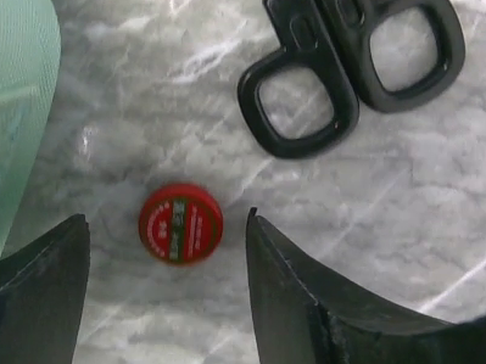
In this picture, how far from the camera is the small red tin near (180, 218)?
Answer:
14.5 centimeters
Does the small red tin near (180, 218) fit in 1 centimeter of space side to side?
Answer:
Nope
